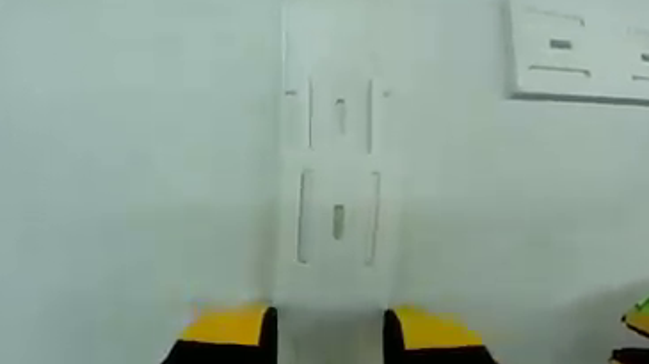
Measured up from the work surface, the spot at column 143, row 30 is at 0.000 m.
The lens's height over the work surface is 0.123 m.
